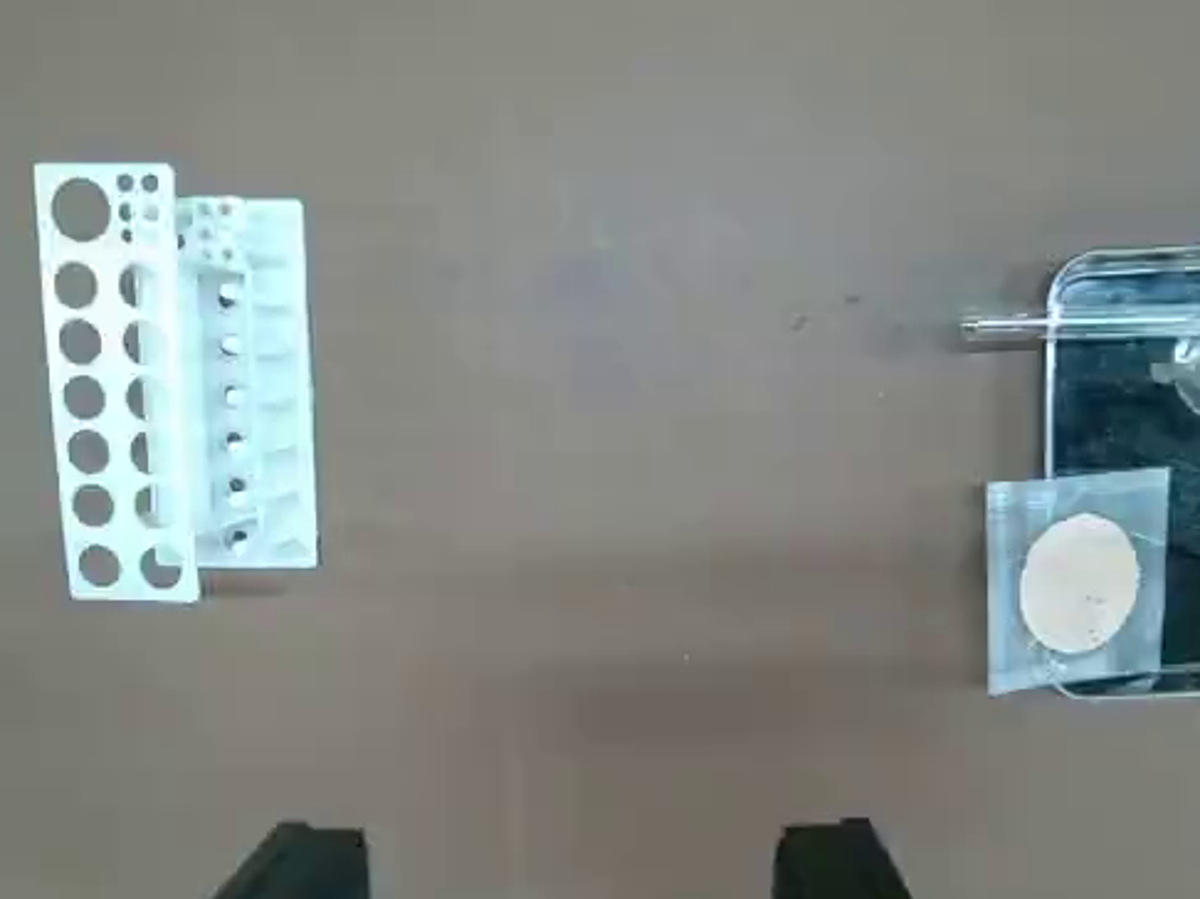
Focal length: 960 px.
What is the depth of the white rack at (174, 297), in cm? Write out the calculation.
True size ~ 22.0 cm
Opposite edges: (167, 165), (188, 602)
Size in pixels = sqrt((188 - 167)**2 + (602 - 165)**2) = 438 px
Depth = focal length * true size / size in pixels = 960 * 22.0 / 438 = 48.2 cm
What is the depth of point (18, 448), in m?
0.59
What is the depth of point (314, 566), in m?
0.59
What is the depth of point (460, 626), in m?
0.60
